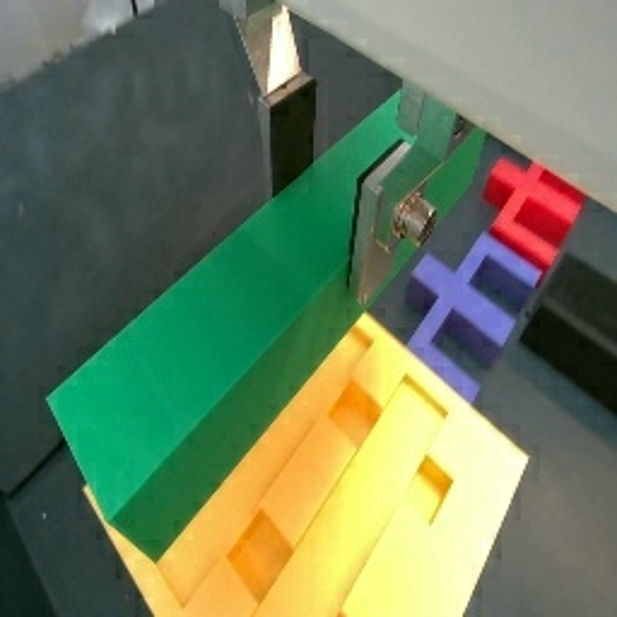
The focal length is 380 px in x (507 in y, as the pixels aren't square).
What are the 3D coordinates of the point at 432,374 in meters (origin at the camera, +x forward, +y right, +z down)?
(0.307, 0.107, 0.039)

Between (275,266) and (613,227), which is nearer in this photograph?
(275,266)

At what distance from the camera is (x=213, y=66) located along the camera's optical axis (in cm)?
40.7

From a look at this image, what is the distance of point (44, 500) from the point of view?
31.5 cm

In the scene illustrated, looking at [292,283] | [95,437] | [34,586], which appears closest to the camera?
[95,437]

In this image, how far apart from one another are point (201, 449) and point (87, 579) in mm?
257

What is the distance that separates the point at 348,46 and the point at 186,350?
1.643 feet

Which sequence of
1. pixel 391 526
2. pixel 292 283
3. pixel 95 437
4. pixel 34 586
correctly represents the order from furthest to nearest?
pixel 34 586, pixel 391 526, pixel 292 283, pixel 95 437

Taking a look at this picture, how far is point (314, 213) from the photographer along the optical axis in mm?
141

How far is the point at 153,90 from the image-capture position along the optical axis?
0.373m

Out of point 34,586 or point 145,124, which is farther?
point 145,124

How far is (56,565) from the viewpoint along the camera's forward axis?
11.53 inches

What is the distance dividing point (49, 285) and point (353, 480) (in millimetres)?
284

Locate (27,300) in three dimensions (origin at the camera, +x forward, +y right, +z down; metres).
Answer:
(0.317, -0.232, -0.007)

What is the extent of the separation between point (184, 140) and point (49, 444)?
249 mm

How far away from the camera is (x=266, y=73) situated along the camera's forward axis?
124 millimetres

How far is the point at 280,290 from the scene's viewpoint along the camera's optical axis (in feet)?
0.407

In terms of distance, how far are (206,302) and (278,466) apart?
18.8 cm

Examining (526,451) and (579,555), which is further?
(526,451)

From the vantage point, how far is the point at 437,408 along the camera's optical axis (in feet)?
0.988

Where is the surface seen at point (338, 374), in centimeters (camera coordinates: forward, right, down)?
(32.0, 3.2, 4.0)

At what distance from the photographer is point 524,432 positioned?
34.0 centimetres

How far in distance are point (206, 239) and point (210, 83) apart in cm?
12.7
